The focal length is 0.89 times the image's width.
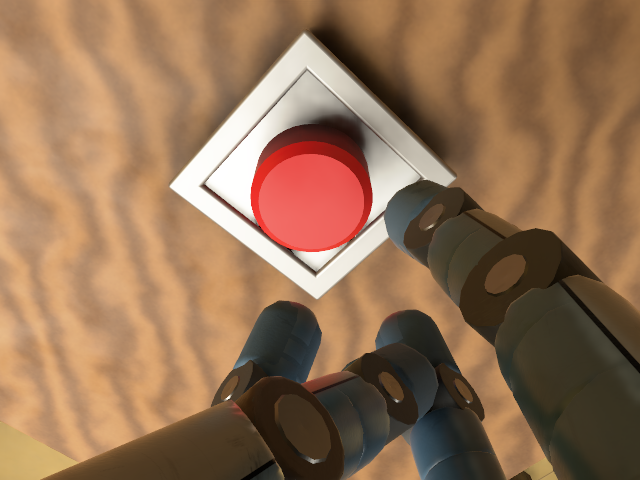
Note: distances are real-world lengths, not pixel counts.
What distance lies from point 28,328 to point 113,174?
114mm

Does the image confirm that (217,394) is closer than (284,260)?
Yes

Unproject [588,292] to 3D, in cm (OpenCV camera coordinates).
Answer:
(4.0, 0.8, 8.5)

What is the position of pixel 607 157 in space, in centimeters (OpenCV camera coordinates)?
(13.6, -3.9, 27.2)

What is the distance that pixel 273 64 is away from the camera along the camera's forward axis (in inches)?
9.24

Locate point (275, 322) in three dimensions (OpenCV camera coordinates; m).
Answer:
(-0.014, 0.025, 0.174)

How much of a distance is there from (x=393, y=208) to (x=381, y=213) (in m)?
0.11

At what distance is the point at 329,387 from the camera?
0.12 metres

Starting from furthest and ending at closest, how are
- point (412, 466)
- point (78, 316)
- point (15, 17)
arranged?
point (412, 466) → point (78, 316) → point (15, 17)

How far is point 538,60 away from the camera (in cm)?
25.0

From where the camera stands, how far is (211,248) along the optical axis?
0.30m

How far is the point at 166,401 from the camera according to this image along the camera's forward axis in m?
0.35

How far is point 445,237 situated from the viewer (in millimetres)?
125

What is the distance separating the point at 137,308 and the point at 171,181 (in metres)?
0.09

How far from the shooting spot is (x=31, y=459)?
5.096ft

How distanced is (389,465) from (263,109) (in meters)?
0.26

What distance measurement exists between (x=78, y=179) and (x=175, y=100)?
6.5 cm

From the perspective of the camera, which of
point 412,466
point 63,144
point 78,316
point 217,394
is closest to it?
point 217,394

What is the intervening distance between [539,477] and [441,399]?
165.3 cm

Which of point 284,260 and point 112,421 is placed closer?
point 284,260

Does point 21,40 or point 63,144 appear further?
point 63,144

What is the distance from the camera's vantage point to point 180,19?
24.2cm

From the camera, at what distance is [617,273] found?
11.99 inches
